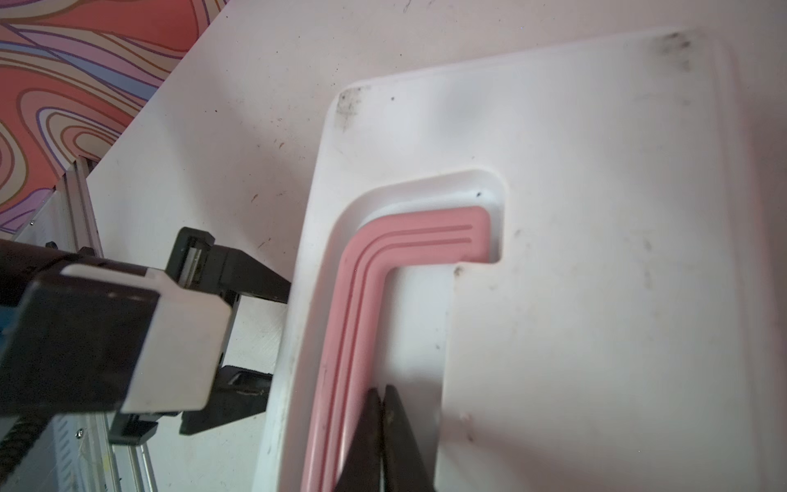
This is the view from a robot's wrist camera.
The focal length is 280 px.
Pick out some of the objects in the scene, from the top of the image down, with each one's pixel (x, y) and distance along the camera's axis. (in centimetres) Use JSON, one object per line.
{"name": "pink plastic handle", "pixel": [385, 244], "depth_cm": 10.3}
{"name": "white plastic box", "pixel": [620, 333], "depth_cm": 7.3}

